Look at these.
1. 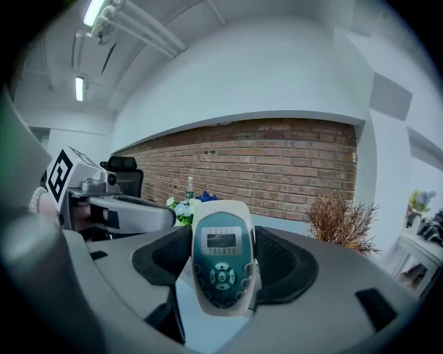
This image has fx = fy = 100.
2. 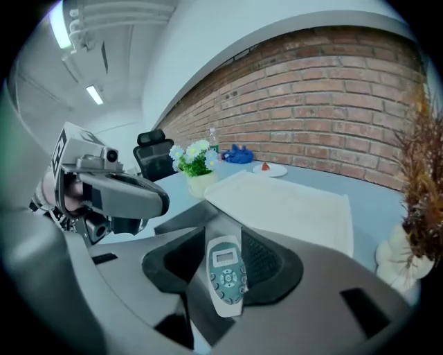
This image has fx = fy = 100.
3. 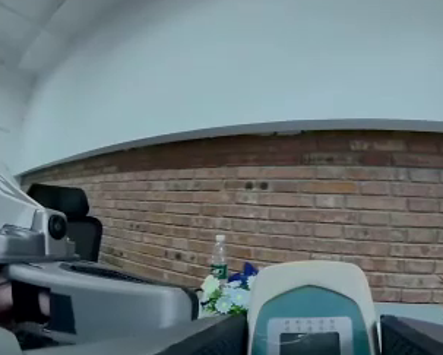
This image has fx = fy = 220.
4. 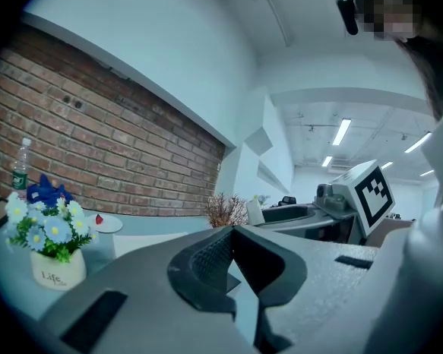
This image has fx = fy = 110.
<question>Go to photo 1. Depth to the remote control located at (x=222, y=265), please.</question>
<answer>The range from the camera to the remote control located at (x=222, y=265) is 70 millimetres.</answer>
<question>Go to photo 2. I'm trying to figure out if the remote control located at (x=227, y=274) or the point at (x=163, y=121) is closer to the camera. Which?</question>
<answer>In the depth comparison of the remote control located at (x=227, y=274) and the point at (x=163, y=121), the closer one is the remote control located at (x=227, y=274).</answer>
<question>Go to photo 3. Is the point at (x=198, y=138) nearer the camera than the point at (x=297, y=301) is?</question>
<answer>No</answer>
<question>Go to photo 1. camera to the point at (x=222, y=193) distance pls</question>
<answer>The range from the camera to the point at (x=222, y=193) is 823 millimetres.</answer>
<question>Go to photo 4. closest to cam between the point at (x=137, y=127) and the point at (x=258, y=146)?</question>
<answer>Comparing how far the point at (x=137, y=127) and the point at (x=258, y=146) are from the camera, the nearer is the point at (x=137, y=127).</answer>
